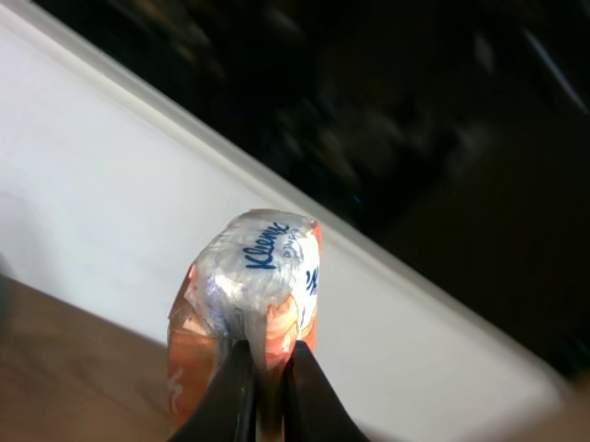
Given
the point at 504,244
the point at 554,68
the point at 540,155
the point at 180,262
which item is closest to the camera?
the point at 180,262

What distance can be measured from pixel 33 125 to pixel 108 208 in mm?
142

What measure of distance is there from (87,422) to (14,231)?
11.64 inches

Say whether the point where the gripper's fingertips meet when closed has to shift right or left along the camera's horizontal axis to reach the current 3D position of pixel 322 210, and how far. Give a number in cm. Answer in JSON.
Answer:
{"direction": "right", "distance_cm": 5.0}

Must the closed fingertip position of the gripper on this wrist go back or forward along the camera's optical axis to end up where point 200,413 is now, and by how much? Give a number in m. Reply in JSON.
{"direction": "back", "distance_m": 0.035}

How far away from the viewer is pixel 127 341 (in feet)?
2.192

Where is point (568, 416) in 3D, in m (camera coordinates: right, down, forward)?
(0.630, 0.455, 0.968)

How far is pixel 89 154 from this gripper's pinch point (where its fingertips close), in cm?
50.1

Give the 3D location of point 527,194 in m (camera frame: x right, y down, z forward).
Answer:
(0.463, -0.053, 0.832)

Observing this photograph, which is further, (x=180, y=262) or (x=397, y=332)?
(x=397, y=332)

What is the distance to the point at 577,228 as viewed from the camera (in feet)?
2.935

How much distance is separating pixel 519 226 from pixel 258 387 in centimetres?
91.7

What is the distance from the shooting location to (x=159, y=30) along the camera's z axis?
54.3cm

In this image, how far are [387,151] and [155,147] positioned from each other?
41.3 centimetres

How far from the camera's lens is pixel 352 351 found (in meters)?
0.809

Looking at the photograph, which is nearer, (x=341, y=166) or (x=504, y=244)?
(x=341, y=166)

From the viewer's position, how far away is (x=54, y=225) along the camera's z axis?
0.556 m

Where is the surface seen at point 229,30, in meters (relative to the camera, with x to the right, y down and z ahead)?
(-0.097, -0.278, 0.574)

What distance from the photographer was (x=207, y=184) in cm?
55.3

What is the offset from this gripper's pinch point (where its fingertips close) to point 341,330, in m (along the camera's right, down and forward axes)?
(0.094, 0.175, 0.673)

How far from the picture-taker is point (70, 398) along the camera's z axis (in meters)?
0.538

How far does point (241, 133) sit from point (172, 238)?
20.4 centimetres

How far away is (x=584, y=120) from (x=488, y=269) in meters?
0.340

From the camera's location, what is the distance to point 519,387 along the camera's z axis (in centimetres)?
96.5

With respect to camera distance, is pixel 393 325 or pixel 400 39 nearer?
pixel 400 39

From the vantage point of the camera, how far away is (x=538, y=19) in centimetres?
67.0

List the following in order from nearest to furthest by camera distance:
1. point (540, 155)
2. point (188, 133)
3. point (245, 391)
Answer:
point (245, 391) → point (188, 133) → point (540, 155)
